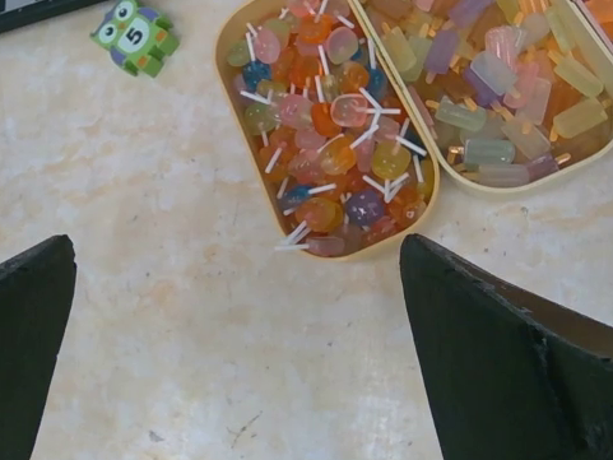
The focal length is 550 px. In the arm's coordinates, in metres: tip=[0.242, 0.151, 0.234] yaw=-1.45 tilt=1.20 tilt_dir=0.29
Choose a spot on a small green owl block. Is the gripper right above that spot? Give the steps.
Small green owl block: pixel (133, 32)
Going straight down, the gripper lands at: (385, 298)
Gap right in the image: about -0.182 m
Gap up in the image: about 0.212 m
Image right, in the arm's axes = (cos(yaw), sin(yaw)) = (cos(-1.45), sin(-1.45)) = (0.121, -0.993)
Image up, in the arm's axes = (-sin(yaw), cos(yaw)) = (0.993, 0.121)
Move = gap right * image right + gap up * image up = -0.182 * (0.121, -0.993) + 0.212 * (0.993, 0.121) = (0.188, 0.206) m
New position = tip + move = (0.242, 0.151) + (0.188, 0.206) = (0.430, 0.357) m
Distance to move = sqrt(0.188^2 + 0.206^2) = 0.279 m
Lined up (within 0.02 m)? 0.279 >= 0.02, so no
